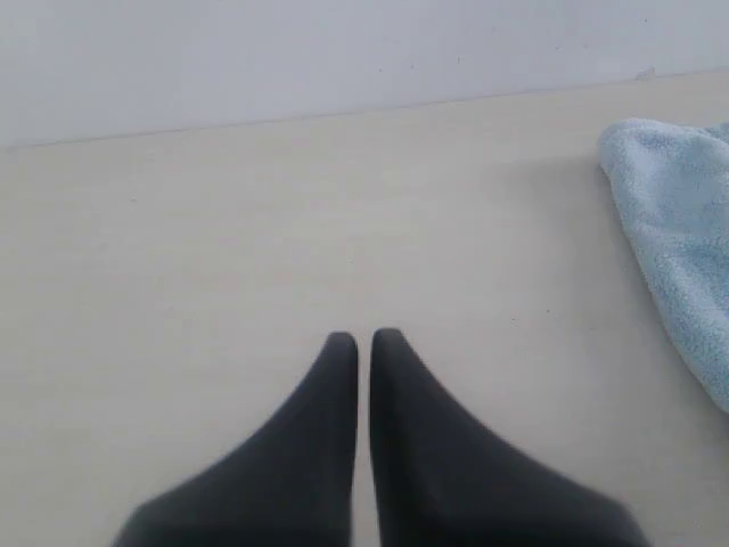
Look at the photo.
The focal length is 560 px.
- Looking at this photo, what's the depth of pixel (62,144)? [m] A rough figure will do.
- Approximately 0.64 m
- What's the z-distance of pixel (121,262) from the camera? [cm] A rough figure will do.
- Approximately 45 cm
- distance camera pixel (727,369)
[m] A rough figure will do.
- Approximately 0.29 m
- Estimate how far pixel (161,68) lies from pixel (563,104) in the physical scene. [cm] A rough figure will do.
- Approximately 42 cm
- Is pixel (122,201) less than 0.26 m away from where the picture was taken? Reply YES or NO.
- NO
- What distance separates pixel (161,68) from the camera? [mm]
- Approximately 572 mm
